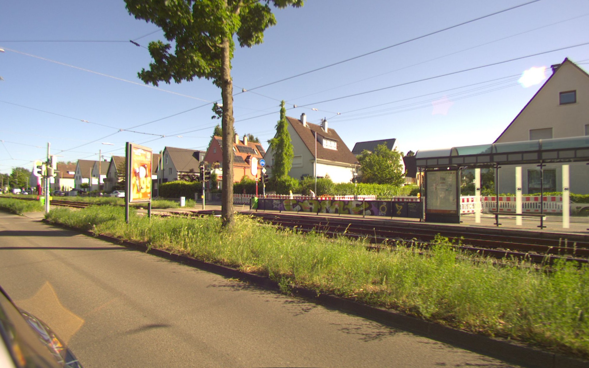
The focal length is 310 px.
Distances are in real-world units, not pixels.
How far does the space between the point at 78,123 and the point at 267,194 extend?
18305 millimetres

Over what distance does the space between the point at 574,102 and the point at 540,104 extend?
4.60m

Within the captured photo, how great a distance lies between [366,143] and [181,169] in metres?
37.2

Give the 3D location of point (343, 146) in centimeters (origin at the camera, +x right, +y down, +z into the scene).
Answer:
(830, -547, 4722)

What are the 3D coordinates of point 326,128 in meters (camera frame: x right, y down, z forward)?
(5.53, -7.95, 46.31)

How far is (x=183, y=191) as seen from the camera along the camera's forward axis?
148 ft

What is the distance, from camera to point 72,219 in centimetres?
1246

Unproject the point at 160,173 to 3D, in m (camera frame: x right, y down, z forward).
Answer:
(-22.11, -1.52, 52.44)

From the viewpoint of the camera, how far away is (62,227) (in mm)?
12451

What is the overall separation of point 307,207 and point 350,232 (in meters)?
6.39

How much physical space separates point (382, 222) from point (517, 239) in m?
4.98

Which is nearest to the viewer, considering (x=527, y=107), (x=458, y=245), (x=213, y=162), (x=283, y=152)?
(x=458, y=245)

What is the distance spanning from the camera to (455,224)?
1241 centimetres

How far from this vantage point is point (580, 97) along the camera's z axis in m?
22.0

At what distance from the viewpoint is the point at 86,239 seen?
32.5 feet

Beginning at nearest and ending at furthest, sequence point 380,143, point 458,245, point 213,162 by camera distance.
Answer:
point 458,245 < point 213,162 < point 380,143

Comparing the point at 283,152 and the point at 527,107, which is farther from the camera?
the point at 283,152

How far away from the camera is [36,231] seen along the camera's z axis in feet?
40.6

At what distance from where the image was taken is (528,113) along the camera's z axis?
23.9 m

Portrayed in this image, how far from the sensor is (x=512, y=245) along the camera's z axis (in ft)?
26.4

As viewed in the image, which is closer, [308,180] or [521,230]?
[521,230]

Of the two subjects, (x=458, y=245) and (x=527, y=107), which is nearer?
(x=458, y=245)

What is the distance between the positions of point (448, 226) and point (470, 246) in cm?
314
